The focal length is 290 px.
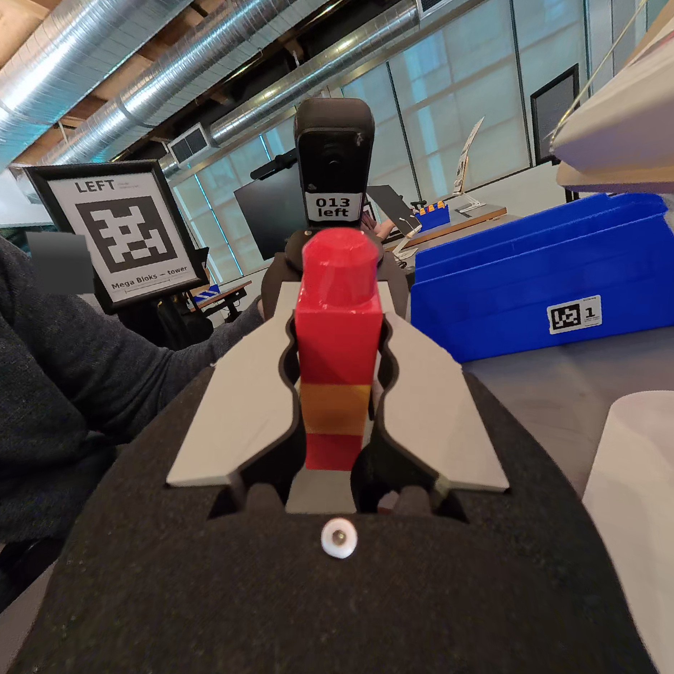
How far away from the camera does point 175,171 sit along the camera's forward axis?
4772 mm

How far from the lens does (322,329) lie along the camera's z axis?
0.355 feet

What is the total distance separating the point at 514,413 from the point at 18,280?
497mm

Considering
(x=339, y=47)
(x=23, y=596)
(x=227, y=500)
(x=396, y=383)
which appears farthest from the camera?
(x=339, y=47)

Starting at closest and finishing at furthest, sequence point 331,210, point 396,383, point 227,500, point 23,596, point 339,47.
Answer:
1. point 227,500
2. point 396,383
3. point 331,210
4. point 23,596
5. point 339,47

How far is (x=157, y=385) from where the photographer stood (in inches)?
15.05

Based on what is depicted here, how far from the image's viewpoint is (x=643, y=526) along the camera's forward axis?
0.442ft

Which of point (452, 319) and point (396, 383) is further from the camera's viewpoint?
point (452, 319)

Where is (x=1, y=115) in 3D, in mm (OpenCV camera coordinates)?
(-3044, -2005, 2633)

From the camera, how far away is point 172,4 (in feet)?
7.219

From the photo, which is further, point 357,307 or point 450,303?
point 450,303

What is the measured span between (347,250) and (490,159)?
5320 mm

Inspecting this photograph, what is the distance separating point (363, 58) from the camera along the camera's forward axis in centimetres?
370.6

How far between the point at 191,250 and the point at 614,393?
33.96 inches

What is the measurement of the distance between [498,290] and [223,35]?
12.322 feet

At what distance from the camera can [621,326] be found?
26.4cm

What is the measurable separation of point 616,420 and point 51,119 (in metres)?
4.550

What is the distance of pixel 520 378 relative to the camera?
26.4 cm

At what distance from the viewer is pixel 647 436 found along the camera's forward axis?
172 mm

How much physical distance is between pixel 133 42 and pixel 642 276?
3.720m

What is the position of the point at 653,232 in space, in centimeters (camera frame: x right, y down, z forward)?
(24.3, -8.0, 22.4)

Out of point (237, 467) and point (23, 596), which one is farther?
point (23, 596)

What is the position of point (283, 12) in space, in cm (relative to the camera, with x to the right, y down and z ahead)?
(-47.5, -283.6, 255.1)
